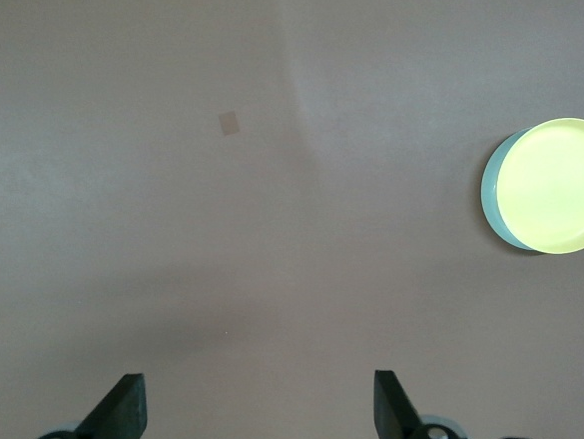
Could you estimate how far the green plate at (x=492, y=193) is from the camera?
21.4 in
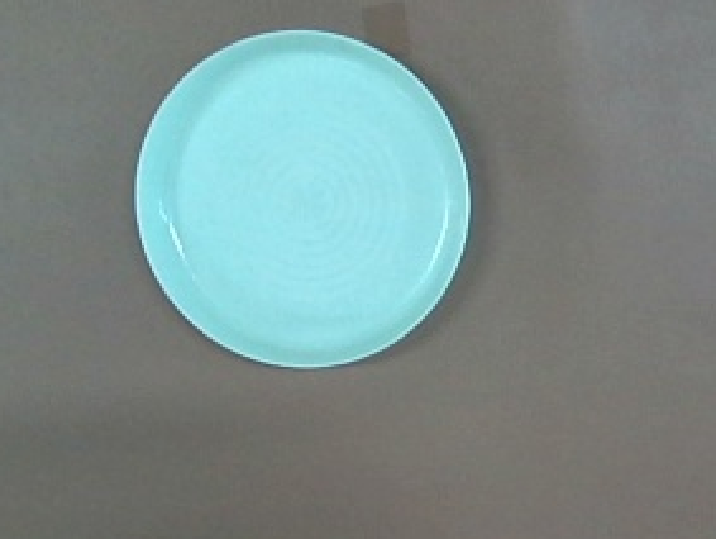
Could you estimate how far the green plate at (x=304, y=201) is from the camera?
22.4 in
